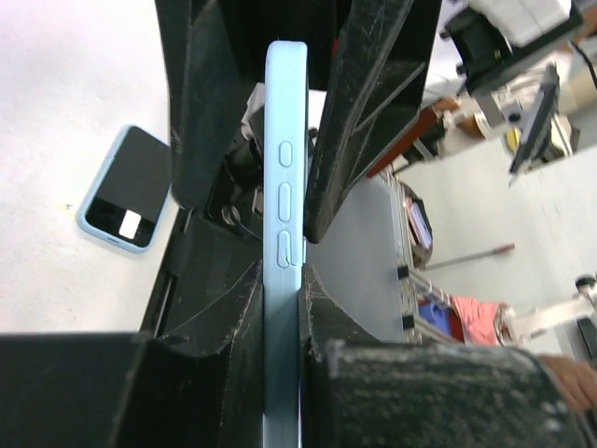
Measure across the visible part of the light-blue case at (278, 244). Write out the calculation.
True span ~ 1.3 cm
Edge pixels: (263, 244), (305, 244)
Span in pixels = 305 - 263 = 42 px
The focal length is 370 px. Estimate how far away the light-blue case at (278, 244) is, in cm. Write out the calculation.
Distance from the camera = focal length * true span / span in pixels = 370 * 1.3 / 42 = 11.5 cm
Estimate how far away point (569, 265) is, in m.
1.92
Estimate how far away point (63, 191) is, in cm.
36.0
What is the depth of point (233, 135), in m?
0.17
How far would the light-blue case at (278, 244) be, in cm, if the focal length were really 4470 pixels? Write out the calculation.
Distance from the camera = focal length * true span / span in pixels = 4470 * 1.3 / 42 = 138.4 cm
